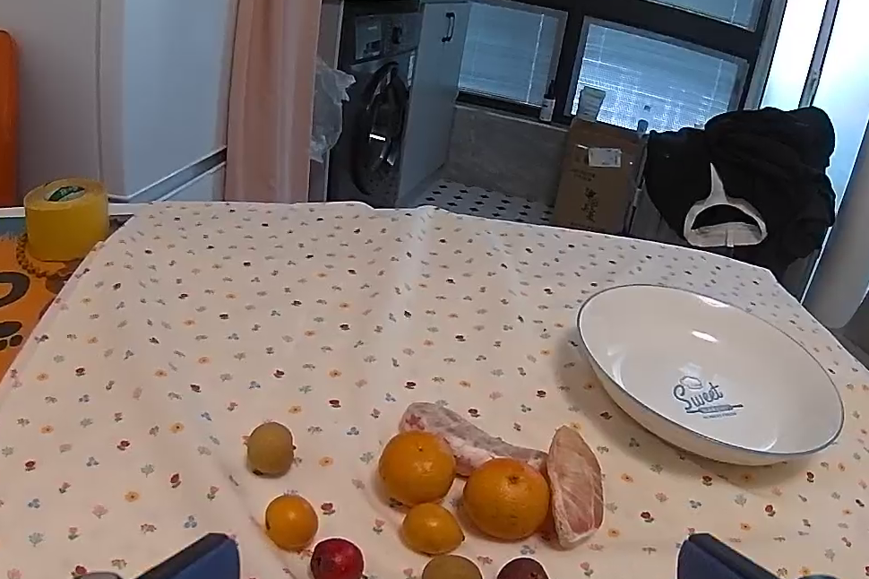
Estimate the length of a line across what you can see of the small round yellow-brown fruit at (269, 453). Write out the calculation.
Actual span ≈ 2.9 cm
Opposite edges: (269, 421), (269, 476)
Apparent span = 476 − 421 = 55 px
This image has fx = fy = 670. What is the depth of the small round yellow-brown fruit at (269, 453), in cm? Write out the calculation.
Depth = focal length × actual span ÷ apparent span = 670 × 2.9 ÷ 55 = 35.3 cm
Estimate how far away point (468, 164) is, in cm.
293.4
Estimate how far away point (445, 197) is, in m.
2.75
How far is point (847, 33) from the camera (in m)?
1.50
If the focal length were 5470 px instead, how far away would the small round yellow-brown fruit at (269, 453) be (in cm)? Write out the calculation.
Depth = focal length × actual span ÷ apparent span = 5470 × 2.9 ÷ 55 = 288.4 cm
